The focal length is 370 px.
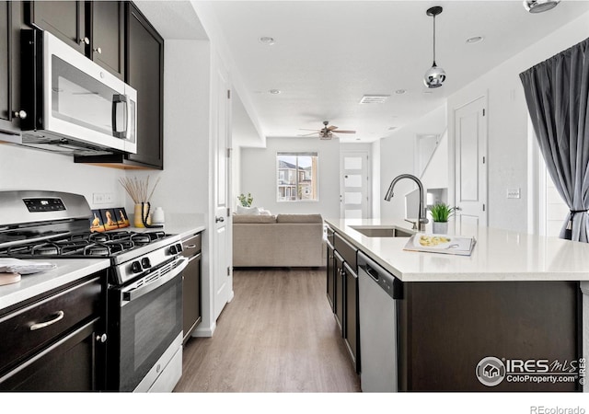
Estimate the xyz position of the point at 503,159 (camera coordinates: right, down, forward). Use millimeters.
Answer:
(2367, -536, 4211)

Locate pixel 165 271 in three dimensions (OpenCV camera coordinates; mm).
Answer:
(-640, 321, 1843)

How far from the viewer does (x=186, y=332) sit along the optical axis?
8.02ft

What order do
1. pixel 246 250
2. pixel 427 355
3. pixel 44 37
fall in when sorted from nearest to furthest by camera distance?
pixel 427 355 < pixel 44 37 < pixel 246 250

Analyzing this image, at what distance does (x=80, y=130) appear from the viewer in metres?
1.74

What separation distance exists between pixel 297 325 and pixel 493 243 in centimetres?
182

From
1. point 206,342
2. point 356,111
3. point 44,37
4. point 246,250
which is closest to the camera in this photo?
point 44,37

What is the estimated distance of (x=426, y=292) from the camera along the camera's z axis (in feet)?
3.85

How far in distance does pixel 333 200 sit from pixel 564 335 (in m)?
8.37

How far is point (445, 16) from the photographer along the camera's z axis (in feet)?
9.84

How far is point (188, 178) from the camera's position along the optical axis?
9.57ft

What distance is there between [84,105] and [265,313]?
2.32 metres

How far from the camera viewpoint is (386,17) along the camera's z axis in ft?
9.87

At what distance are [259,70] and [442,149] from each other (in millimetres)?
3690

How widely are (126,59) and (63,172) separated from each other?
31.3 inches

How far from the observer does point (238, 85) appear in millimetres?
4551

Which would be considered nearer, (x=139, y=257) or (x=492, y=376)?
(x=492, y=376)

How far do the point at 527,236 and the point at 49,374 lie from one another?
221 centimetres

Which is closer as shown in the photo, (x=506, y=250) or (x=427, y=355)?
(x=427, y=355)

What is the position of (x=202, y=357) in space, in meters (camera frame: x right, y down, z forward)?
(-0.61, 1.00, 2.47)

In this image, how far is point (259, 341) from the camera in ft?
9.00

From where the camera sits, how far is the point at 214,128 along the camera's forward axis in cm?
305

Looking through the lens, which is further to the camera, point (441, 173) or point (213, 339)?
point (441, 173)
